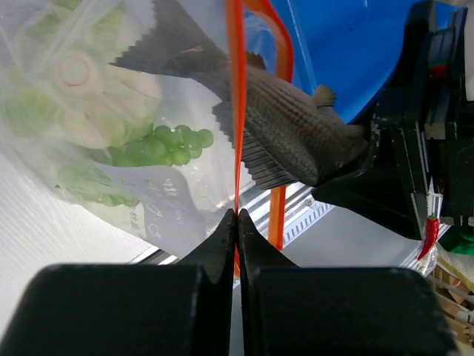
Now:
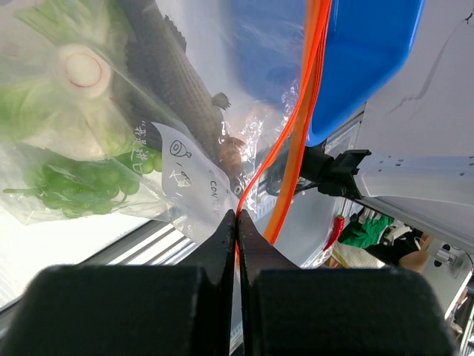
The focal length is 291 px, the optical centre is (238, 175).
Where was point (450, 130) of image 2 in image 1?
out of view
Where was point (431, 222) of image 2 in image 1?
out of view
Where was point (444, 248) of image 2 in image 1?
out of view
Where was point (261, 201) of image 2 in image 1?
[312, 203]
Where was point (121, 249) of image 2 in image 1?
[160, 256]
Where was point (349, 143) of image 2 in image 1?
hidden
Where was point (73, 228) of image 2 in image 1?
[109, 236]
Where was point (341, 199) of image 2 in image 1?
[430, 196]
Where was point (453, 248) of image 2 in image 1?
out of view
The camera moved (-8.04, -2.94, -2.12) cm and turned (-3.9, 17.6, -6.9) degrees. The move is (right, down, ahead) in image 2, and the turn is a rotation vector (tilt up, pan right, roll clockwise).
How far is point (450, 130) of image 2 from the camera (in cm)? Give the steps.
In image 1: out of view, so can't triangulate
Depth by eye ~ 66.1 cm
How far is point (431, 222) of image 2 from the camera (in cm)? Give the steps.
In image 1: out of view, so can't triangulate
Depth by eye ~ 77.4 cm
